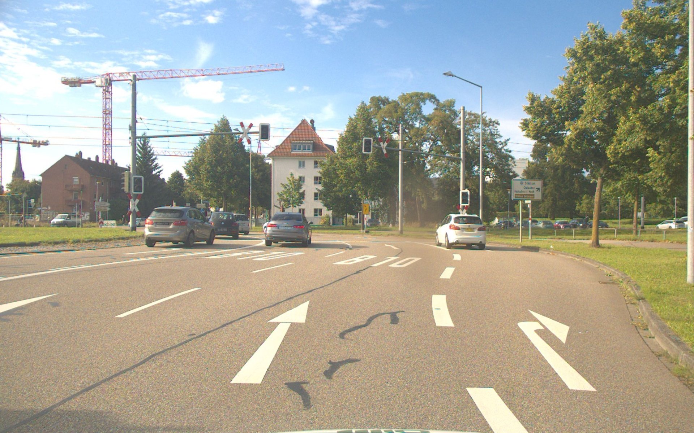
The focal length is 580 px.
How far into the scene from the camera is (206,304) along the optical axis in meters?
9.56

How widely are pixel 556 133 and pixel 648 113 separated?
10504mm

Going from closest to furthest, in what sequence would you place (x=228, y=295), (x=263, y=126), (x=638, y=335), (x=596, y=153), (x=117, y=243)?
1. (x=638, y=335)
2. (x=228, y=295)
3. (x=117, y=243)
4. (x=596, y=153)
5. (x=263, y=126)

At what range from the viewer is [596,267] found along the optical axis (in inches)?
688

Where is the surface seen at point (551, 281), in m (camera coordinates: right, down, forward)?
(4.58, 1.52, 13.43)

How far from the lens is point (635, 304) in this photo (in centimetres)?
1030

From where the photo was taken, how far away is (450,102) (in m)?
59.1

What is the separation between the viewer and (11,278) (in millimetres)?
12600

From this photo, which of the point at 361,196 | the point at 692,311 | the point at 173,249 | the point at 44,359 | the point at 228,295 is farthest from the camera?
the point at 361,196

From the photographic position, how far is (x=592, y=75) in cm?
1747

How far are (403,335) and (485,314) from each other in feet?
7.23

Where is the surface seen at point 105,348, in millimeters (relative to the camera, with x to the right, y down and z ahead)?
(-2735, 1427, 6449)

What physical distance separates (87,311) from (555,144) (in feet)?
76.1

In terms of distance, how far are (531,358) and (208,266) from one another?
11.0m

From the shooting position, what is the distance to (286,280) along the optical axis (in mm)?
12842

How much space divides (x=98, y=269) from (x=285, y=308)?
23.9 feet

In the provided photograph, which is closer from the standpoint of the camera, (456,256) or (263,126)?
(456,256)

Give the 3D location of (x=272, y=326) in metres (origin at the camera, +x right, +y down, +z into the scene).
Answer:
(-1.07, 1.45, 7.79)

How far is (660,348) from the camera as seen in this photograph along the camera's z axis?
711 centimetres

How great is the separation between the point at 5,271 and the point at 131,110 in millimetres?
20816

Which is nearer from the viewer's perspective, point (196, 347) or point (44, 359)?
point (44, 359)

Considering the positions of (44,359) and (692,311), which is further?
(692,311)

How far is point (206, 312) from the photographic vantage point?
863 centimetres
